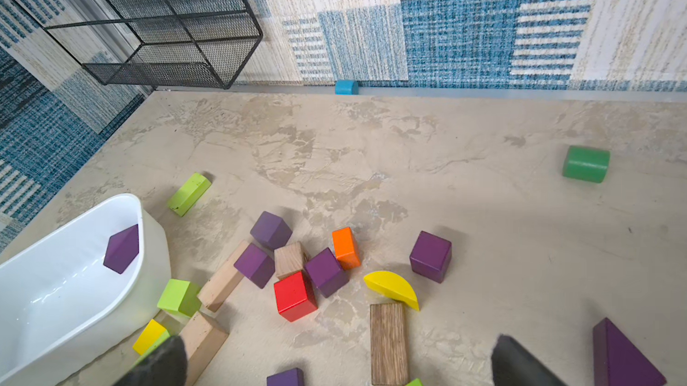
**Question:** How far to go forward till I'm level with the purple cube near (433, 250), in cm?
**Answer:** ~16.6 centimeters

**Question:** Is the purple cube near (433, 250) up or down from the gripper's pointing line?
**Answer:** down

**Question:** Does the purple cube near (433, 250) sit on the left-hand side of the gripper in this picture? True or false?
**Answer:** false

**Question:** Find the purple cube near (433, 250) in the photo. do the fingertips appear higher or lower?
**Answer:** lower

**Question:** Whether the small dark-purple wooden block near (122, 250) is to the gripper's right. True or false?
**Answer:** false

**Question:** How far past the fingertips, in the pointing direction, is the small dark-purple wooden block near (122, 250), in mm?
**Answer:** ~262 millimeters

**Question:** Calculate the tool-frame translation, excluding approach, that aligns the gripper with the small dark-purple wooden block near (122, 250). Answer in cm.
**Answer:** 28.9 centimeters left; 16.9 centimeters down

